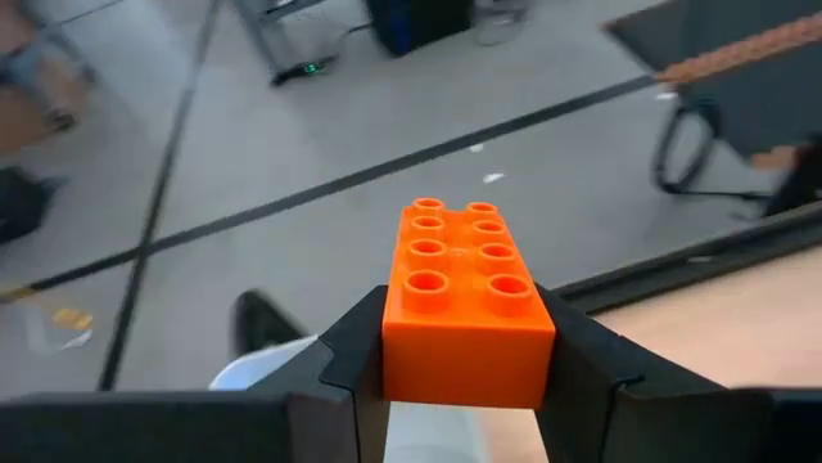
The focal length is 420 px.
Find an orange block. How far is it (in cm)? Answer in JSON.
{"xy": [469, 332], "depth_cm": 7.6}
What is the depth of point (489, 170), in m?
1.517
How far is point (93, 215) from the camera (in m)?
1.933
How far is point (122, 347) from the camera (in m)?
1.433
